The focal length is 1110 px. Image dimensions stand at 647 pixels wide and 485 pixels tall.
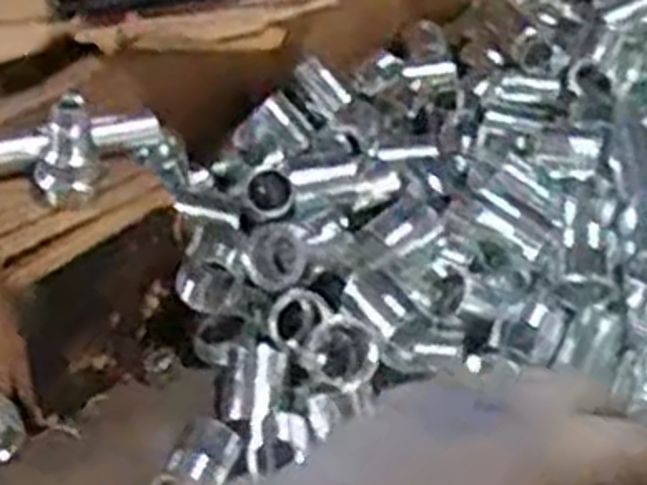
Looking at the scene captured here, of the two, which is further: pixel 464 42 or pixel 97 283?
pixel 464 42

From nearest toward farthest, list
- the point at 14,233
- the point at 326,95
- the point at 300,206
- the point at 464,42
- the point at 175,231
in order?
the point at 14,233 → the point at 175,231 → the point at 300,206 → the point at 326,95 → the point at 464,42

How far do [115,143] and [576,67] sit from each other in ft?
1.019

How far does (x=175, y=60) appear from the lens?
0.556 metres

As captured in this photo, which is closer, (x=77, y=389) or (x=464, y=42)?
(x=77, y=389)

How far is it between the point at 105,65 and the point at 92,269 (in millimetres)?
112

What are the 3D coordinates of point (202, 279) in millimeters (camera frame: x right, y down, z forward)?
(-56, 17, 511)

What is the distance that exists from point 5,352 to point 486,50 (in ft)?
1.203

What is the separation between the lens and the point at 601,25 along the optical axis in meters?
0.693

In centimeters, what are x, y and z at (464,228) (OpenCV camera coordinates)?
(7.2, -0.7, 57.3)

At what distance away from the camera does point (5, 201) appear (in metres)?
0.467

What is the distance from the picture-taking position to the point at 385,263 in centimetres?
52.8

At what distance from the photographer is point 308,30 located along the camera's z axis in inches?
25.67

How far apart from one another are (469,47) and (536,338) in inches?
9.72

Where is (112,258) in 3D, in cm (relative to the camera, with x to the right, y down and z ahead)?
(-9.0, 0.7, 47.1)

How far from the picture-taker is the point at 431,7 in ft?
2.420

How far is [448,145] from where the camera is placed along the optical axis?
0.627m

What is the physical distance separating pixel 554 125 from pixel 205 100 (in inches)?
7.81

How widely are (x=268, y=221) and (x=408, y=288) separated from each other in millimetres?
72

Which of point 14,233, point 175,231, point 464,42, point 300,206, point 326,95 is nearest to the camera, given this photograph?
point 14,233

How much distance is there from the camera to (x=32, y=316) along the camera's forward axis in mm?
448

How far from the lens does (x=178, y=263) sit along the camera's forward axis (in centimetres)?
50.5

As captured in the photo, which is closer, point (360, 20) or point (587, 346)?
point (587, 346)
